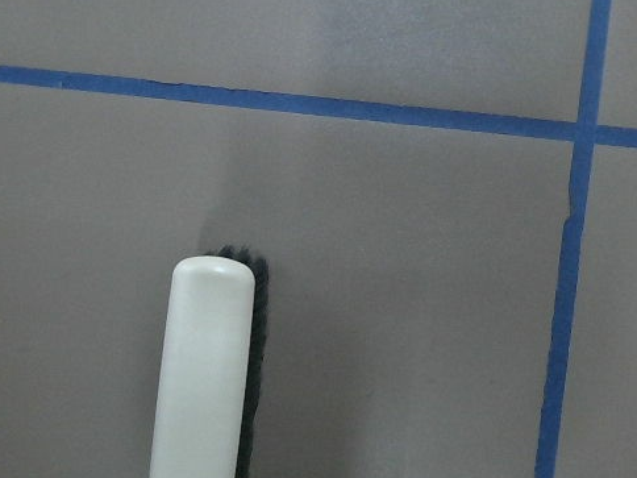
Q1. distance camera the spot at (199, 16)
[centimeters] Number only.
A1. 33.8

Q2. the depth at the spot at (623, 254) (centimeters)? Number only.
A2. 31.5

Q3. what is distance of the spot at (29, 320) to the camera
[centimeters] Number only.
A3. 33.7

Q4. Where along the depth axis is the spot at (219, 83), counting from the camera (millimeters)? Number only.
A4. 335

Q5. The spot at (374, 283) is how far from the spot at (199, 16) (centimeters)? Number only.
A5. 17.6

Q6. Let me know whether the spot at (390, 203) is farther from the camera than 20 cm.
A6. yes

